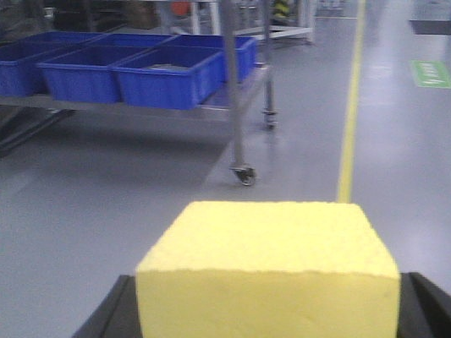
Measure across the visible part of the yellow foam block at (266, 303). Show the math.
True span ≈ 5.3 cm
Edge pixels: (138, 303), (398, 303)
Span in the image = 398 - 138 = 260 px
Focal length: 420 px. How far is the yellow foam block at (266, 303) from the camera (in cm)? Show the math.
Distance = focal length · true span / span in the image = 420 · 5.3 / 260 = 8.6 cm
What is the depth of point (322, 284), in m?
0.082
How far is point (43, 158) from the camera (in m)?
2.294
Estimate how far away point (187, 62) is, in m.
2.204
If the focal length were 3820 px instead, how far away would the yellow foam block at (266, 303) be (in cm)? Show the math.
Distance = focal length · true span / span in the image = 3820 · 5.3 / 260 = 77.9 cm
